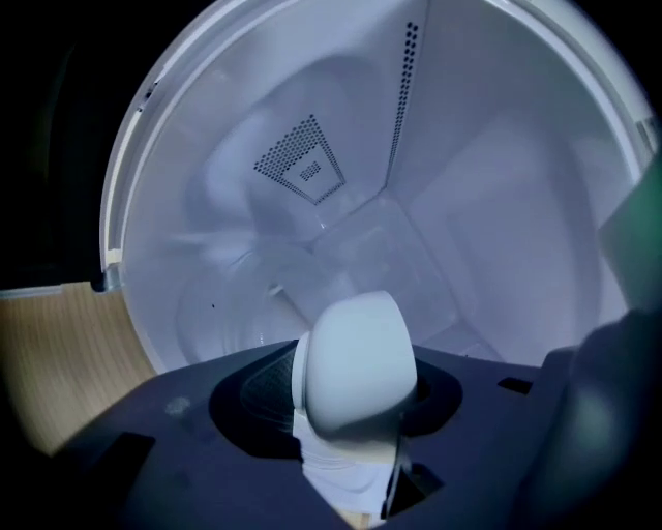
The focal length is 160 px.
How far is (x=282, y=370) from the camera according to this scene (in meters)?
0.069

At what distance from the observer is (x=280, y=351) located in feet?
0.244

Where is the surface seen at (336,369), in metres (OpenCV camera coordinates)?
(0.002, 0.047, 0.062)

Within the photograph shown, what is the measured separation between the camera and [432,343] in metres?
0.229

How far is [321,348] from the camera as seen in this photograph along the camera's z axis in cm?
7.0

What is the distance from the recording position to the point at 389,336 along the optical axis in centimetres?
6.9

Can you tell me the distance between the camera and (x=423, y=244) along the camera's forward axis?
24.5 centimetres

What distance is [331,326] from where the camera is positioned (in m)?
0.076

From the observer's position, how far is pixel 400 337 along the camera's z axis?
2.66 inches

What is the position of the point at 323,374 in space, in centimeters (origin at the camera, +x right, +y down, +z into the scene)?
(-0.4, 5.0, 6.2)

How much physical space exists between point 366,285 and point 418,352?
20.1 cm

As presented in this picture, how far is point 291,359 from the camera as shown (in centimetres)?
7.5

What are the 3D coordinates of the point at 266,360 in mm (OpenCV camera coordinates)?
(-32, 47, 65)

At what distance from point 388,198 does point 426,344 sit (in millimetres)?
266
